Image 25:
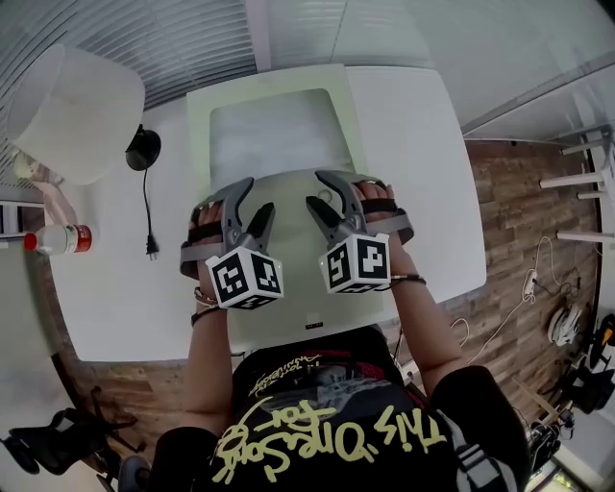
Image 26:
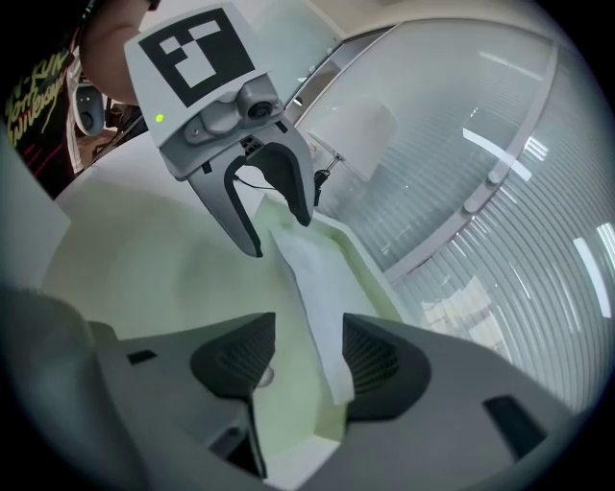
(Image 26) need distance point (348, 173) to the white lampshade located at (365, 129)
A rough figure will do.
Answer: Approximately 21 cm
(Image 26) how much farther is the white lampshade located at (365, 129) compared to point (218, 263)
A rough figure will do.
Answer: Approximately 9 cm
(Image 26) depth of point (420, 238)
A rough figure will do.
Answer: Approximately 27 cm
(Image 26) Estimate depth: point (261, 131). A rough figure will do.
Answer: Approximately 10 cm
